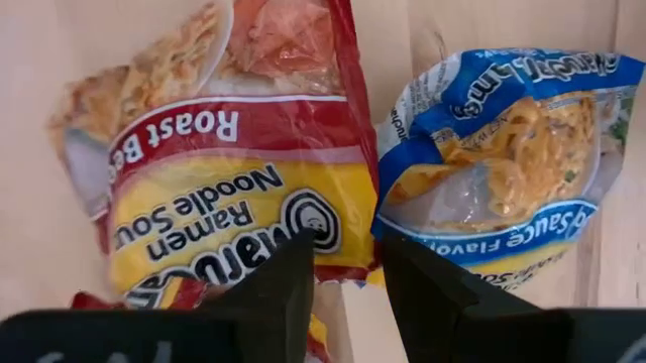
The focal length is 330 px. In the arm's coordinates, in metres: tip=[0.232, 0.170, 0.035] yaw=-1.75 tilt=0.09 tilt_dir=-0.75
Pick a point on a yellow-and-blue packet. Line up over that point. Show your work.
Yellow-and-blue packet: at (505, 151)
Going straight down, the gripper lands at: (352, 238)
Offset right in the image ≈ 0.048 m
Offset up in the image ≈ 0.029 m
Image right, in the arm's axes = (cos(yaw), sin(yaw)) = (cos(-1.75), sin(-1.75)) = (-0.178, -0.984)
Image up, in the arm's axes = (-sin(yaw), cos(yaw)) = (0.984, -0.178)
Move = offset right × image right + offset up × image up = 0.048 × (-0.178, -0.984) + 0.029 × (0.984, -0.178) = (0.020, -0.052) m
Goal = tip + move = (0.232, 0.170) + (0.020, -0.052) = (0.252, 0.118) m
Length of the move = √(0.020² + (-0.052)²) = 0.056 m
Lined up already (within 0.02 m)? 0.056 ≥ 0.02, so no
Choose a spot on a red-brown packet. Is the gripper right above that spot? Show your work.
Red-brown packet: at (333, 242)
Going straight down, the gripper lands at: (352, 238)
Offset right in the image ≈ -0.007 m
Offset up in the image ≈ 0.005 m
Image right, in the arm's axes = (cos(yaw), sin(yaw)) = (cos(-1.75), sin(-1.75)) = (-0.178, -0.984)
Image up, in the arm's axes = (-sin(yaw), cos(yaw)) = (0.984, -0.178)
Move = offset right × image right + offset up × image up = -0.007 × (-0.178, -0.984) + 0.005 × (0.984, -0.178) = (0.006, 0.006) m
Goal = tip + move = (0.232, 0.170) + (0.006, 0.006) = (0.238, 0.176) m
Length of the move = √(0.006² + 0.006²) = 0.008 m
Lined up (within 0.02 m)? 0.008 < 0.02, so yes
